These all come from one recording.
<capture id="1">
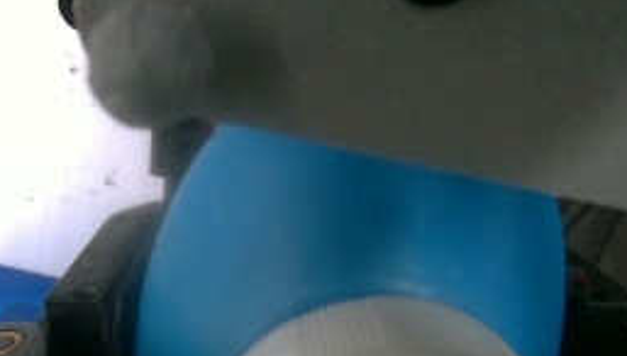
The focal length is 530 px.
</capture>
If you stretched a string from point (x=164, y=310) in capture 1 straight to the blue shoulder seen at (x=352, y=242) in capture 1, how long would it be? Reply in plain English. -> My estimate is 2.9 centimetres.
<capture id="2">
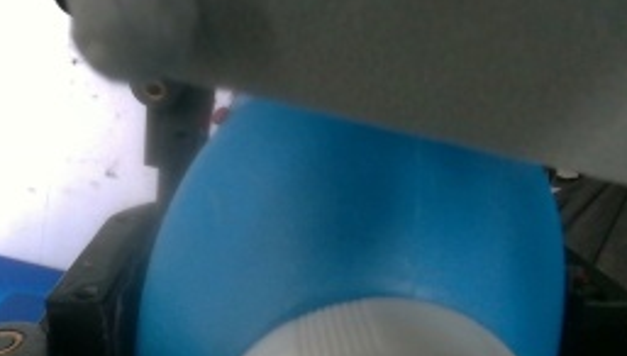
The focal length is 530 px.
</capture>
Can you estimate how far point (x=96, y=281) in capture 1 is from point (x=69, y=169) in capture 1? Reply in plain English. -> My estimate is 30.1 centimetres.
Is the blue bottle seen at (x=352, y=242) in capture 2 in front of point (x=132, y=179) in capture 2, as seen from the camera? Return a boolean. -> True
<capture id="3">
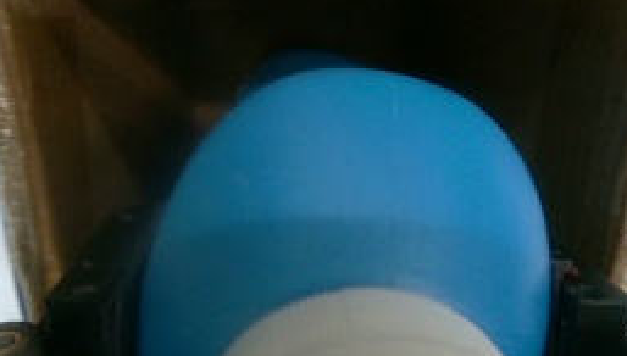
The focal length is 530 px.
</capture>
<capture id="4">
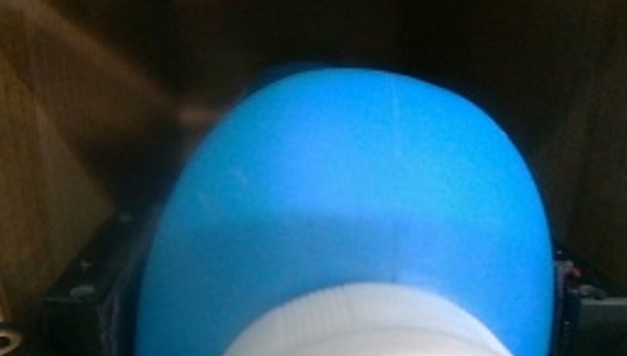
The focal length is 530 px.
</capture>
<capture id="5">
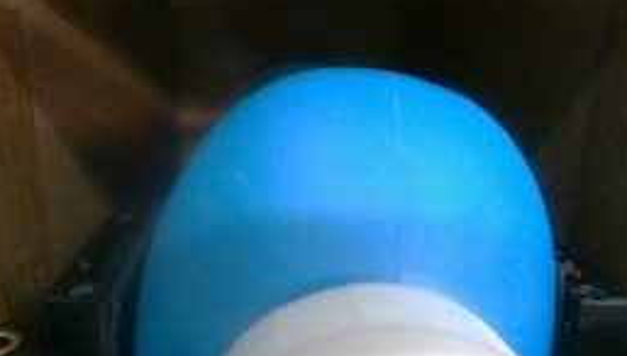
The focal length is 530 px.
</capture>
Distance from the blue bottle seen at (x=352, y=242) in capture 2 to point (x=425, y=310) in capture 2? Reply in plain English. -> roughly 1.2 centimetres
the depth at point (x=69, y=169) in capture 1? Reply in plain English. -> The camera is 34.6 centimetres from point (x=69, y=169) in capture 1.
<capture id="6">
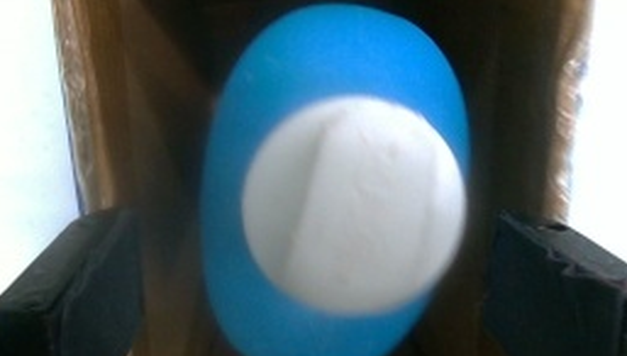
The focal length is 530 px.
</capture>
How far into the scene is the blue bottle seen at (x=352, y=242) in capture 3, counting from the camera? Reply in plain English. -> I'd say 6.6 centimetres.
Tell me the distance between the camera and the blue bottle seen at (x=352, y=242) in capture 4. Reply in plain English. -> I'd say 6.6 centimetres.
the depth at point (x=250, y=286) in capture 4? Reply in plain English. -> Somewhere near 6.6 centimetres.
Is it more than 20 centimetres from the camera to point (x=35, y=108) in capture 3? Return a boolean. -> False
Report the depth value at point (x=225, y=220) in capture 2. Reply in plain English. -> Looks like 7.0 centimetres.
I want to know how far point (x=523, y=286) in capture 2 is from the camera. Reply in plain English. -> It's roughly 7.4 centimetres from the lens.
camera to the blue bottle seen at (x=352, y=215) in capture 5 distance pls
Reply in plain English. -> The camera is 6.8 centimetres from the blue bottle seen at (x=352, y=215) in capture 5.
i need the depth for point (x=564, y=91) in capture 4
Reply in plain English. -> The depth is 8.9 centimetres.
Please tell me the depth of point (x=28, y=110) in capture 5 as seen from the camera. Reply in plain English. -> Point (x=28, y=110) in capture 5 sits about 7.2 centimetres away.
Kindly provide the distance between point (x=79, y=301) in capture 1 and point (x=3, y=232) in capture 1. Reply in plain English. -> Best guess: 33.8 centimetres.
